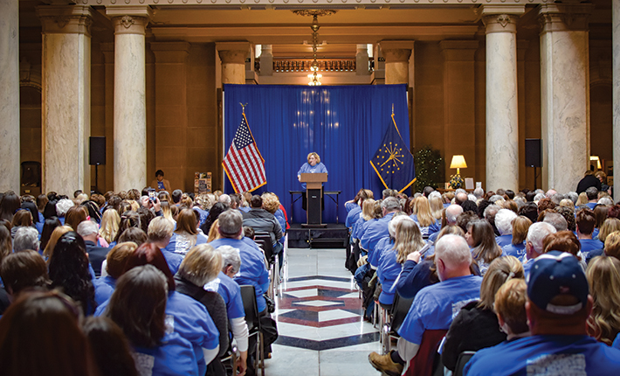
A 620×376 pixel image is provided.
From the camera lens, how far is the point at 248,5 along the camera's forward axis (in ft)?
41.1

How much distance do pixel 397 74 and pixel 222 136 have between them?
5377 mm

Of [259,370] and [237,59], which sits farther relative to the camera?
[237,59]

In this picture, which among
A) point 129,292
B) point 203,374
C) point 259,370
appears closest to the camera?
point 129,292

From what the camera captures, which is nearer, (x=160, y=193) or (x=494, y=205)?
(x=494, y=205)

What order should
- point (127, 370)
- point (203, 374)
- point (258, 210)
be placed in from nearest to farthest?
1. point (127, 370)
2. point (203, 374)
3. point (258, 210)

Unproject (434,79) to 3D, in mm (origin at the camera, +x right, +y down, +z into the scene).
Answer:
(3589, -3136, 16865)

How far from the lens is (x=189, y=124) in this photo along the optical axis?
1714 cm

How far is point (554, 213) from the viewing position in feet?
15.8

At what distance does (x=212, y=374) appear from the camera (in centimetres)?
312

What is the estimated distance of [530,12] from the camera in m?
13.6

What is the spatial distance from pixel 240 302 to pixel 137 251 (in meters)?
0.95

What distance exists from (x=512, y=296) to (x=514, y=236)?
2.70 m

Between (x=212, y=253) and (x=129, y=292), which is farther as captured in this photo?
(x=212, y=253)

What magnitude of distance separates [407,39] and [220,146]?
6197 millimetres

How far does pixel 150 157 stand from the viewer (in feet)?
55.1

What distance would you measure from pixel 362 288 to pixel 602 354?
15.6 ft

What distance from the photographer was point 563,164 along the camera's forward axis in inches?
485

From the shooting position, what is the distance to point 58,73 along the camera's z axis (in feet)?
40.1

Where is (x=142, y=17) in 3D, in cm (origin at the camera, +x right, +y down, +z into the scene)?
(-358, -363, 1254)

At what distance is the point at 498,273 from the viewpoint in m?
2.56

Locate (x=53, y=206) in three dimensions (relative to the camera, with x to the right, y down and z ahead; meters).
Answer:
(-2.79, 0.20, 6.39)

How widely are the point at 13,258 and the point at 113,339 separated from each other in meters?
1.29
